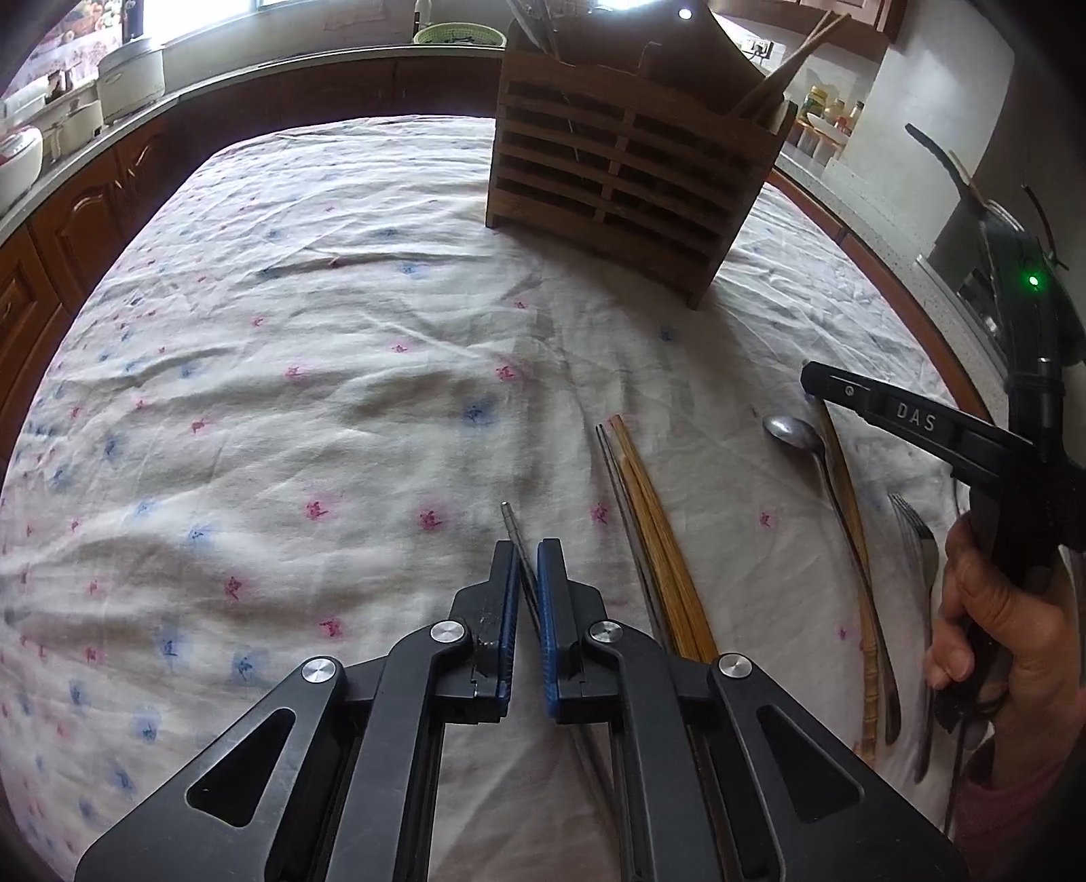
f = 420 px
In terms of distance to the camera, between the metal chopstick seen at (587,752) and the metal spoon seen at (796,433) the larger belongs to the metal spoon.
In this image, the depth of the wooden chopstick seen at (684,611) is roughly 125 millimetres.
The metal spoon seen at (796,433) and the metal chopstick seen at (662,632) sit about 119 millimetres from each other.
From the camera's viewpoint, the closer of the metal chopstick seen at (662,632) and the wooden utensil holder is the metal chopstick.
